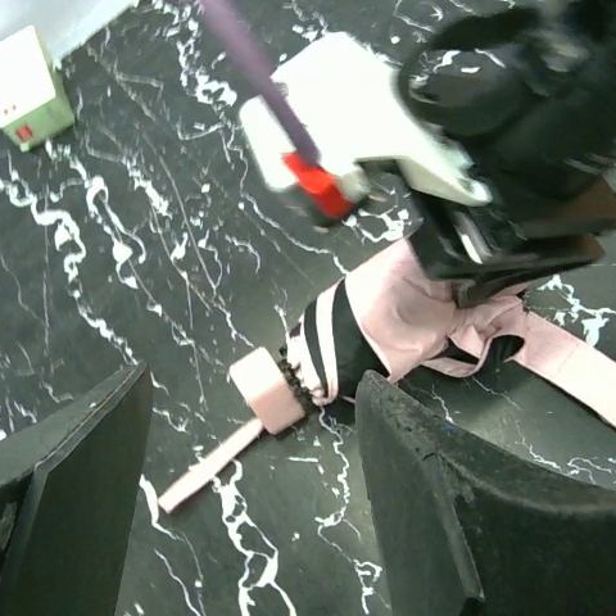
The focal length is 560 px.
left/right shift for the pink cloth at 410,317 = Right: 3.1 inches
